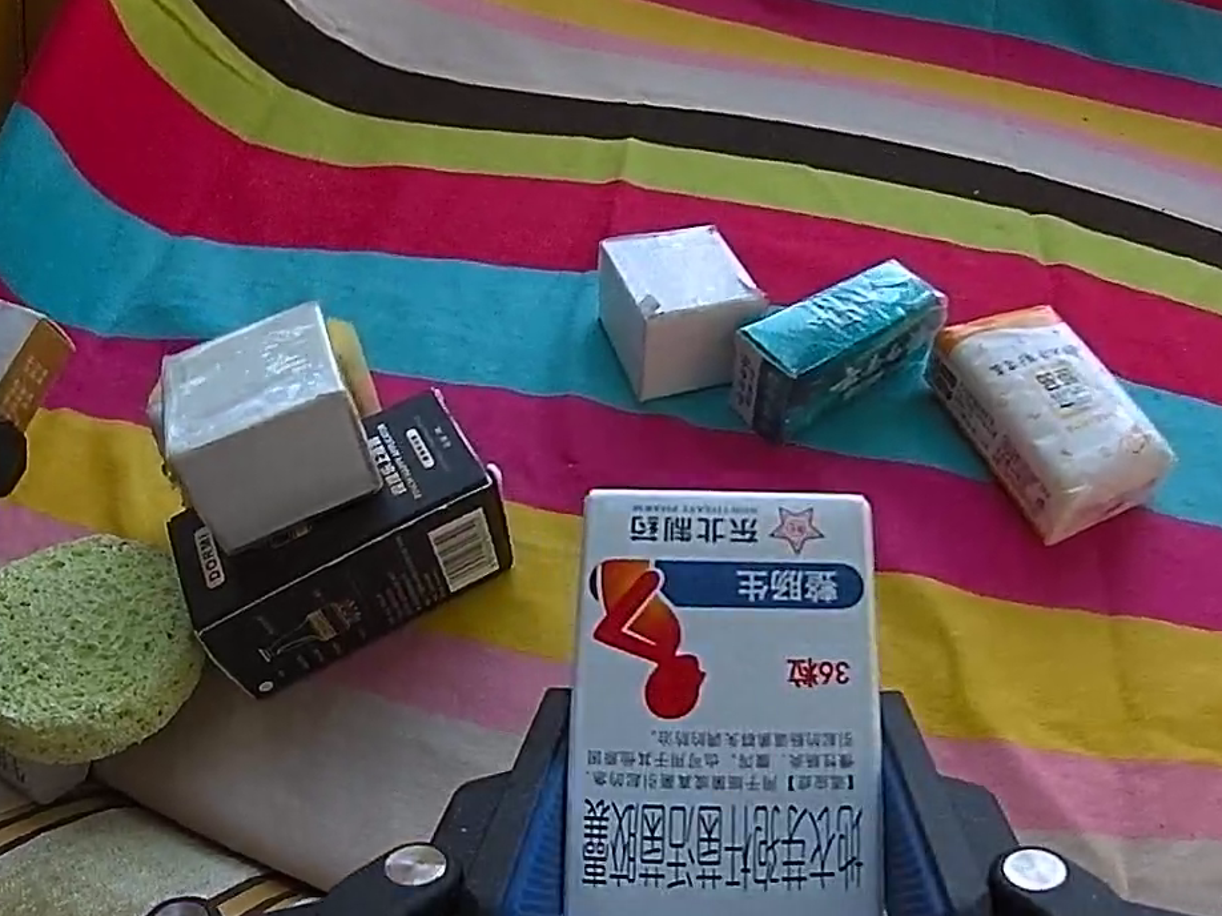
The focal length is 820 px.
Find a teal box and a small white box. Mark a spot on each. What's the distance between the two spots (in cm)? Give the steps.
Teal box: at (835, 350), depth ≈ 23.6 cm
Small white box: at (675, 310), depth ≈ 23.7 cm
Gap in the image plane ≈ 4.8 cm
Depth gap = 23.7 - 23.6 = 0.1 cm
Total distance = √(gap in the image plane² + depth gap²) = √(4.8² + 0.1²) = 4.8 cm
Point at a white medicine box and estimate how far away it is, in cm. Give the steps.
Pixel: (724, 723)
Opposite edges: (568, 736), (880, 741)
Size in the image = √((880 - 568)² + (741 - 736)²) = 312 px
Physical size ≈ 3.8 cm
Depth = focal length · physical size / size in the image = 820 · 3.8 / 312 = 10.0 cm
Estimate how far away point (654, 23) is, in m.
0.449
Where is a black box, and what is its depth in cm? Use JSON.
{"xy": [349, 563], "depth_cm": 17.9}
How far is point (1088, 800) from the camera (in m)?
0.188
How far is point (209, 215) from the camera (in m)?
0.311
